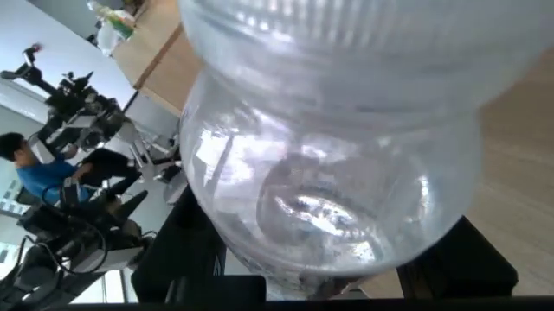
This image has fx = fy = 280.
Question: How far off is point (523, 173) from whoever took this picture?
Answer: 0.328 meters

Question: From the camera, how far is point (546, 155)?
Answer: 0.321 meters

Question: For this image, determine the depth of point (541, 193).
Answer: 0.308 meters

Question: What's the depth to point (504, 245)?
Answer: 0.308 meters

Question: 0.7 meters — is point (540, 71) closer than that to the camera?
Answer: Yes

